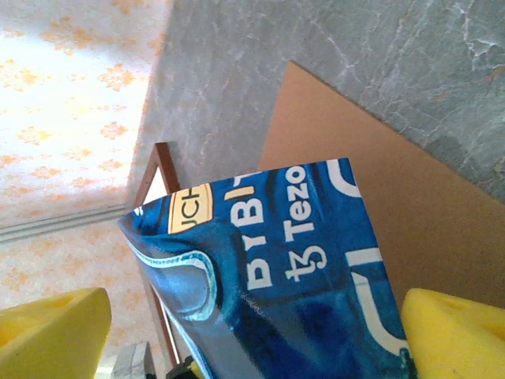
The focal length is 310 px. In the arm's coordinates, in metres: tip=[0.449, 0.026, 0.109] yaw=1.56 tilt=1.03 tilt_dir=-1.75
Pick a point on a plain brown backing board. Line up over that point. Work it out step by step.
Plain brown backing board: pixel (439, 228)
Going straight down, the gripper lands at: (265, 299)
Offset right in the image ≈ 0.005 m
Offset up in the image ≈ 0.005 m
Image right, in the arm's axes = (cos(yaw), sin(yaw)) = (cos(1.56), sin(1.56)) = (0.011, 1.000)
Image up, in the arm's axes = (-sin(yaw), cos(yaw)) = (-1.000, 0.011)
Move = offset right × image right + offset up × image up = 0.005 × (0.011, 1.000) + 0.005 × (-1.000, 0.011) = (-0.005, 0.005) m
New position = tip + move = (0.449, 0.026) + (-0.005, 0.005) = (0.444, 0.031) m
Length of the move = √((-0.005)² + 0.005²) = 0.007 m
Lined up already (within 0.02 m)? 0.007 < 0.02, so yes
